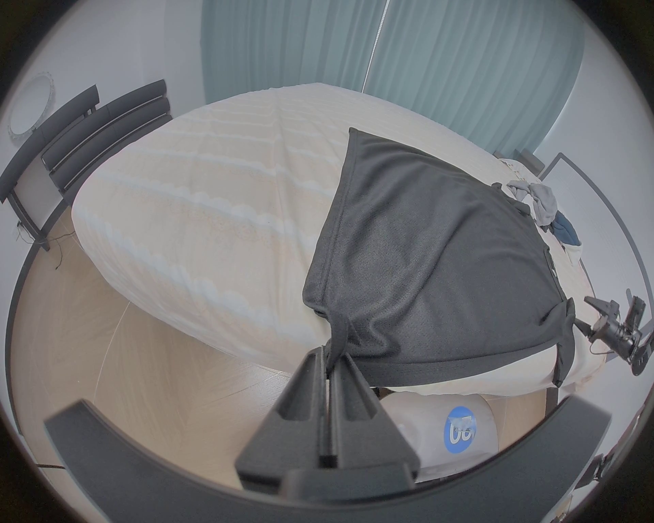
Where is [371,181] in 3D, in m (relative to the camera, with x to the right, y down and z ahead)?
(0.057, -0.100, 0.206)

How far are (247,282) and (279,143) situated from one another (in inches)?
8.87

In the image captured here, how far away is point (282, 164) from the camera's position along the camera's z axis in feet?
0.67

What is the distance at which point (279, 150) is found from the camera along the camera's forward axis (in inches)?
8.76

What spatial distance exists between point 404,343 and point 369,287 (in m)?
0.05

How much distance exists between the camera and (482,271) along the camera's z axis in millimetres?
158

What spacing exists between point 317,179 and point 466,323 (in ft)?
0.71

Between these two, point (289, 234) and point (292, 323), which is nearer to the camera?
point (292, 323)

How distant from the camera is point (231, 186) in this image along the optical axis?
0.17 metres

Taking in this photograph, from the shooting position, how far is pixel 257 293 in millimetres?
124

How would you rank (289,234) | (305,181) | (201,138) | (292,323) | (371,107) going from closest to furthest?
1. (292,323)
2. (289,234)
3. (305,181)
4. (201,138)
5. (371,107)

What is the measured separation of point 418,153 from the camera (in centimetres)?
28.8

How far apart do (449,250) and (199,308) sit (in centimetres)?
24.9

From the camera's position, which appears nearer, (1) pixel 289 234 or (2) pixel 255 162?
(1) pixel 289 234

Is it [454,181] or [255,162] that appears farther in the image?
[454,181]

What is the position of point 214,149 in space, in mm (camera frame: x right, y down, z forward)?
(-165, -166, 208)

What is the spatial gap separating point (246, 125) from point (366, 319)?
38.4 cm

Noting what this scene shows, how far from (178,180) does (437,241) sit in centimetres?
30.3

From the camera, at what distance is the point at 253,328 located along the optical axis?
0.408ft

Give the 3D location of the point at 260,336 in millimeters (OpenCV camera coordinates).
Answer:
(-52, 59, 128)

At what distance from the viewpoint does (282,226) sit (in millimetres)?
153

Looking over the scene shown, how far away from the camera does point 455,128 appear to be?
1054 mm

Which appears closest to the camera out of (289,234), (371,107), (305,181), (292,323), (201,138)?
(292,323)
